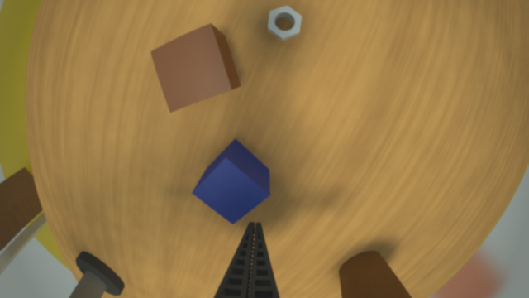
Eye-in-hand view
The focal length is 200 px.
Q: State whether the cup appears left or right of the gripper.
A: right
Q: State whether the nut appears left or right of the gripper.
A: right
Q: State whether the block at pixel (195, 67) appears left or right of the gripper.
A: left
Q: State whether the point at (359, 39) appears left or right of the gripper.
A: right
Q: State whether the point at (436, 131) appears left or right of the gripper.
A: right
Q: In the picture from the camera on the wrist, what's the up/down difference between the nut and the gripper's direction line (inches)? No need to be exact.
A: up by 5 inches
Q: How much distance separates the camera from the cube at pixel (234, 183) (inches)? No need to be exact.
A: approx. 4 inches
